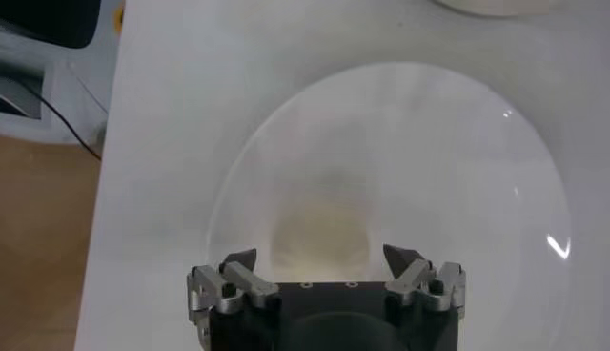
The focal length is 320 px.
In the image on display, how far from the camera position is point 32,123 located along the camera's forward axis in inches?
28.04

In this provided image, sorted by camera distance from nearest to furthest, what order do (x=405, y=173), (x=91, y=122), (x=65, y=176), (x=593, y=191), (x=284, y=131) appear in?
(x=284, y=131) < (x=405, y=173) < (x=593, y=191) < (x=91, y=122) < (x=65, y=176)

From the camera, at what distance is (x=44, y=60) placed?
68.8 centimetres

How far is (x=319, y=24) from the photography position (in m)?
0.257

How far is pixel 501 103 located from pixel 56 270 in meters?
1.130

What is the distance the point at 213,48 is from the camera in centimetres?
24.5

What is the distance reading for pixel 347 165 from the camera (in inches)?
10.21

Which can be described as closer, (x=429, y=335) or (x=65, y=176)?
(x=429, y=335)

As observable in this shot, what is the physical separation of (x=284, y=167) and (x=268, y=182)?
17 mm

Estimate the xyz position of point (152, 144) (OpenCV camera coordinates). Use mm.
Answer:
(-119, -28, 241)

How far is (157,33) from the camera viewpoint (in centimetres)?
23.9

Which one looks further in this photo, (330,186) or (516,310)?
(516,310)

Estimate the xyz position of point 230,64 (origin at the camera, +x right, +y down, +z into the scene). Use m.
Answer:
(-0.061, -0.092, 0.247)

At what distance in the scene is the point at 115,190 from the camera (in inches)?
9.40

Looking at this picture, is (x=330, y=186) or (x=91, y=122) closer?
(x=330, y=186)

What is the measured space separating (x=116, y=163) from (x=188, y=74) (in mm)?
87

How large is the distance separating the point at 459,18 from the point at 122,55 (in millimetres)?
282

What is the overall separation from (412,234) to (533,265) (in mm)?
120

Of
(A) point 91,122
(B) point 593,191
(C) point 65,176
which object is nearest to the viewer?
(B) point 593,191

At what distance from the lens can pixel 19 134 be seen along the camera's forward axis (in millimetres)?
721

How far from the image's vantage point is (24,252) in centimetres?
87.5

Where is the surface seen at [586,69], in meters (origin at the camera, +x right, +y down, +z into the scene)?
(0.266, -0.107, 0.296)

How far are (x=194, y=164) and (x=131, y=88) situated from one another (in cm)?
7.4
